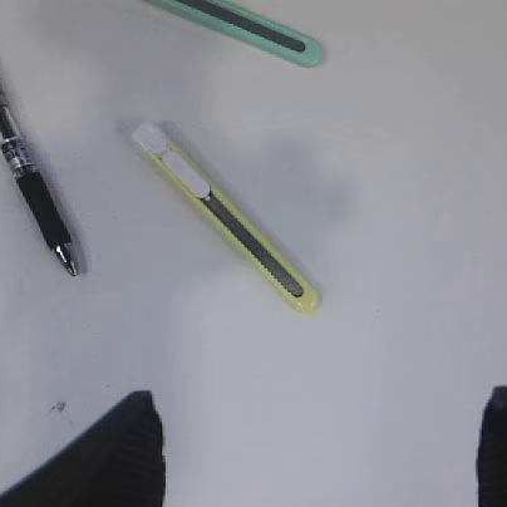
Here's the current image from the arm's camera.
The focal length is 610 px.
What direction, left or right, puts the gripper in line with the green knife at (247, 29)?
left
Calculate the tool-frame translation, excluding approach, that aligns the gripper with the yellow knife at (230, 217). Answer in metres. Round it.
left: 0.04 metres / down: 0.03 metres
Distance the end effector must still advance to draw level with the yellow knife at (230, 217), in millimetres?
203 millimetres
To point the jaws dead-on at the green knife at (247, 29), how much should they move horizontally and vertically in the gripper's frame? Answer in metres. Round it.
left: 0.03 metres / up: 0.06 metres
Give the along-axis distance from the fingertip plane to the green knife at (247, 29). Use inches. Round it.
10 inches
